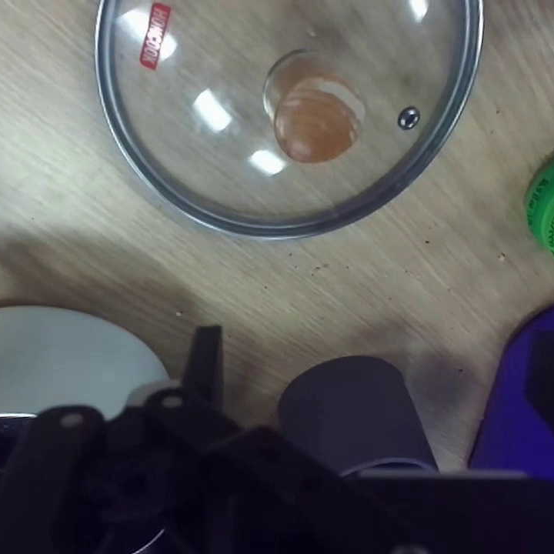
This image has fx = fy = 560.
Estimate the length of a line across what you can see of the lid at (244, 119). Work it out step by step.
Real size ≈ 16.5 cm
Edge pixels: (108, 119), (456, 119)
Apparent size = 456 − 108 = 348 px
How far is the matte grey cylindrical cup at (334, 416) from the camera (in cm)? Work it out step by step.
Real size ≈ 9.2 cm
Edge pixels: (280, 419), (416, 412)
Apparent size = √((416 − 280)² + (419 − 412)²) = 136 px
Depth = focal length × real size / apparent size = 560 × 9.2 / 136 = 37.9 cm
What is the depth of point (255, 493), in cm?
8.5
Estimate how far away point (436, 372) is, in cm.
41.1
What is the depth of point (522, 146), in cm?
30.1
